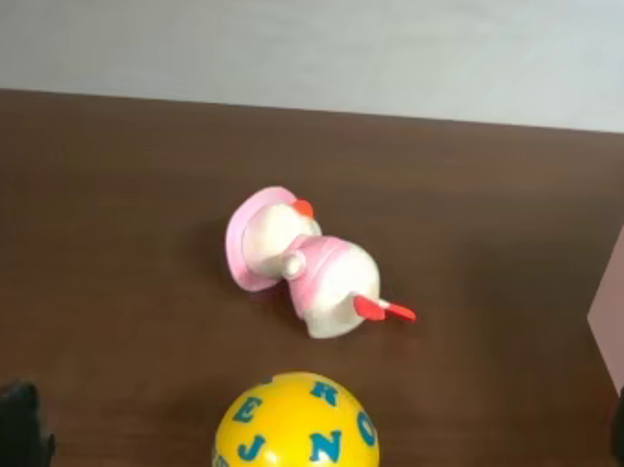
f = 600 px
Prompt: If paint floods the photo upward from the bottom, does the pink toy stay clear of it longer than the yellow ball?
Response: Yes.

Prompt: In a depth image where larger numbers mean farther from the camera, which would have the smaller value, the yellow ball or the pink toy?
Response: The yellow ball.

